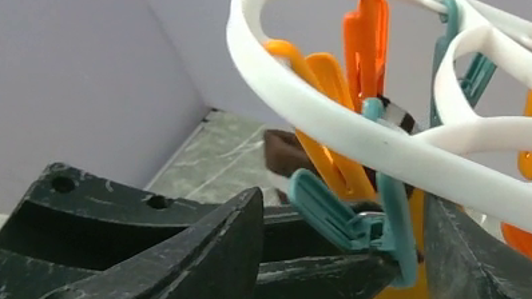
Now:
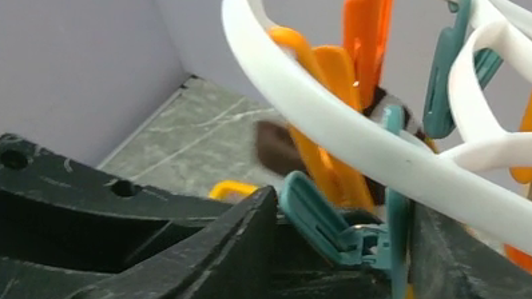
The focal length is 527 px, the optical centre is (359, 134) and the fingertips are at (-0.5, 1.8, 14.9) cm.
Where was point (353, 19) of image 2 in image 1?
[352, 36]
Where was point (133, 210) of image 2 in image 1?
[167, 219]
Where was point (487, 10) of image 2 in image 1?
[473, 17]
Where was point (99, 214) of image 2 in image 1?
[138, 225]
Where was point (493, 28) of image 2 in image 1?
[478, 32]
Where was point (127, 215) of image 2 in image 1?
[162, 224]
